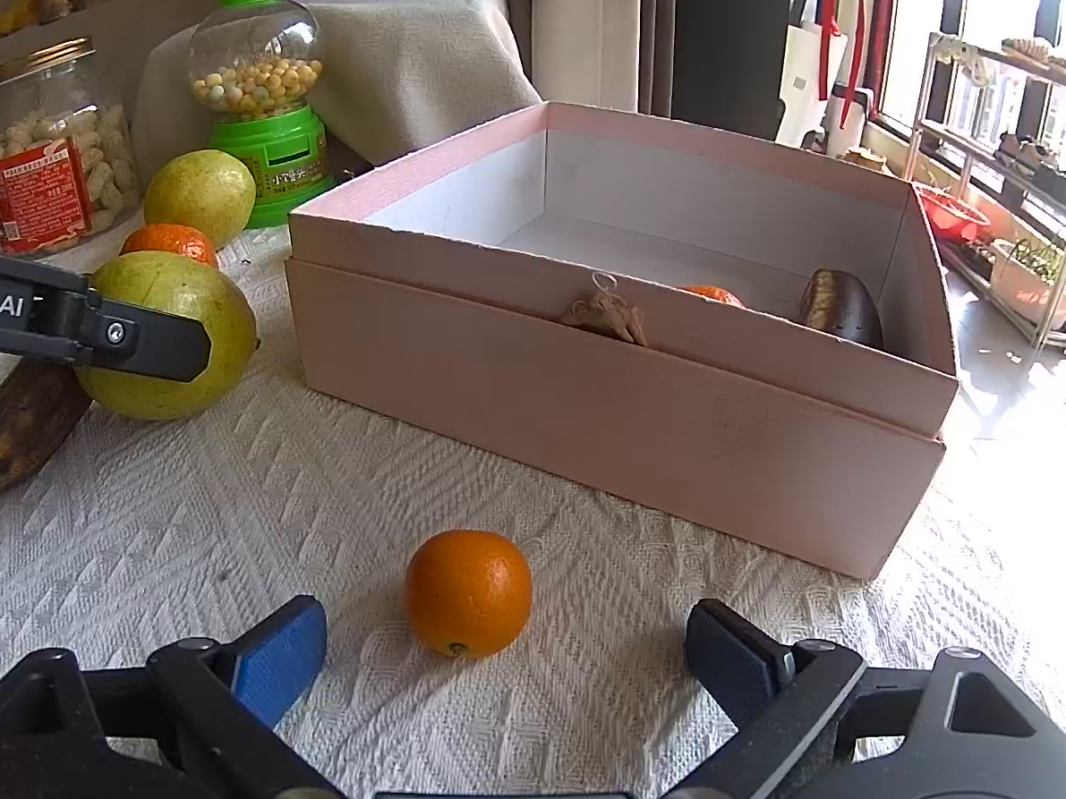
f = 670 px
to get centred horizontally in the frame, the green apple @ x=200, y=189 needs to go right.
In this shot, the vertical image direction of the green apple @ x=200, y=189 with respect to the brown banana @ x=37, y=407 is up.
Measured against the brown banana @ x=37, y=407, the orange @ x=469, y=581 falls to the right in the image.
